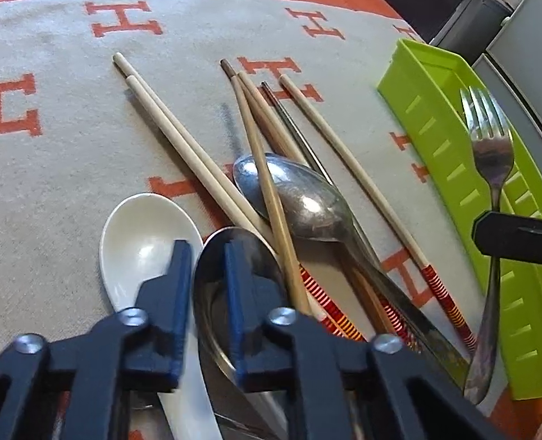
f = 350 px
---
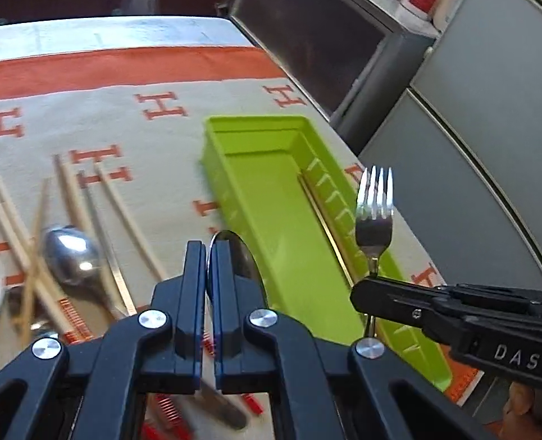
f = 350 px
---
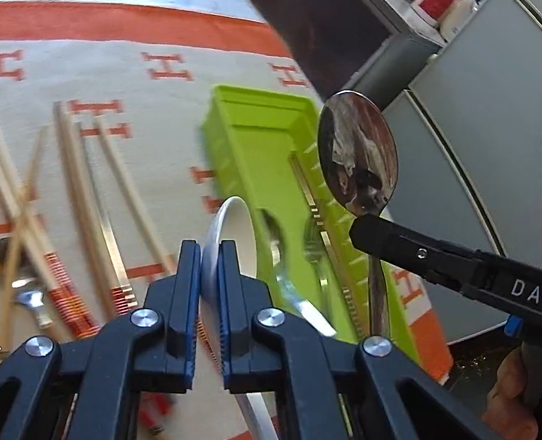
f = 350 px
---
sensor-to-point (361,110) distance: 17.5 centimetres.
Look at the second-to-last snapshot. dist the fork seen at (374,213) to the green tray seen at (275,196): 16.4 centimetres.
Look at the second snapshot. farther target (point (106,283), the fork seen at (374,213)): Point (106,283).
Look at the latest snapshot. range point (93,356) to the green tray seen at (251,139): 29.0 centimetres.
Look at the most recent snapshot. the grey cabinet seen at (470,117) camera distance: 58.5 centimetres.
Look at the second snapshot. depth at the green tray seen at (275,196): 33.1 centimetres.
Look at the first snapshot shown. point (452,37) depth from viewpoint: 61.7 centimetres.
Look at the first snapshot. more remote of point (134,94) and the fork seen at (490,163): Point (134,94).
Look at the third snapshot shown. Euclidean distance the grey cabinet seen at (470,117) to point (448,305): 39.5 centimetres.
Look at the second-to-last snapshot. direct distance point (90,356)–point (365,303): 14.6 centimetres.
